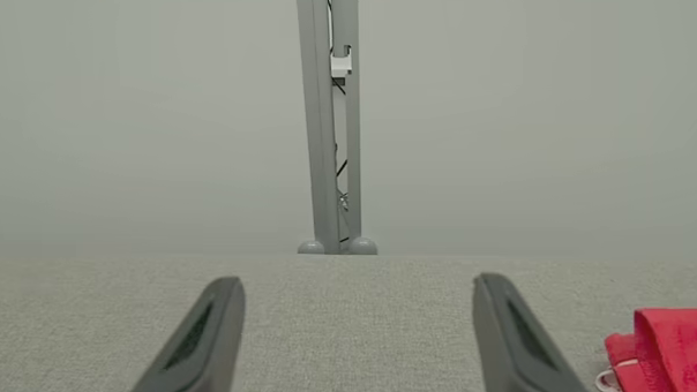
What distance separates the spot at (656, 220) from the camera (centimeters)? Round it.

76cm

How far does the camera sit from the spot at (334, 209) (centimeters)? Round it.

80cm

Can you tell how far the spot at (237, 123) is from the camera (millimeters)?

756mm

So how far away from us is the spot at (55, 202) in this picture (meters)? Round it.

0.82m

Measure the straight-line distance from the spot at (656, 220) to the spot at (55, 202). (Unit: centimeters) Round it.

83cm

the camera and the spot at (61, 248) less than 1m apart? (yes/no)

Yes

